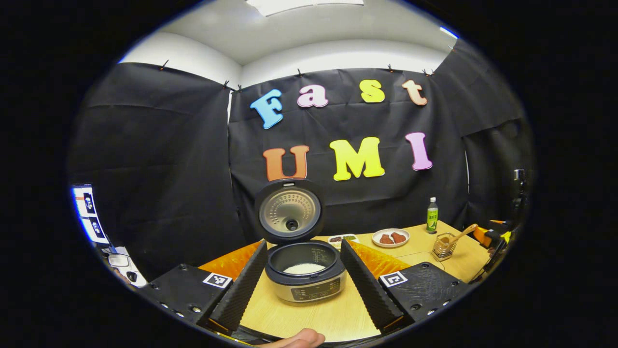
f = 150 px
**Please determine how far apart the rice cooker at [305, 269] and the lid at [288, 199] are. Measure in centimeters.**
The distance is about 26.5 centimeters.

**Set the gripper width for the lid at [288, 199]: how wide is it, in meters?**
0.215 meters

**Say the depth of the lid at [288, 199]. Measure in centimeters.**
45.5 centimeters from the camera.

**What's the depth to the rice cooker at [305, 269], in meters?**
0.400 meters, roughly.

